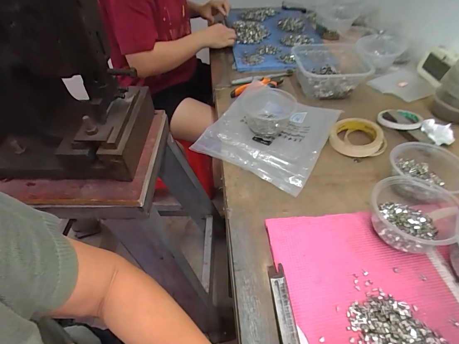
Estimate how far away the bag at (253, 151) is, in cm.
57.7
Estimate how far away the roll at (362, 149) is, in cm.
55.4
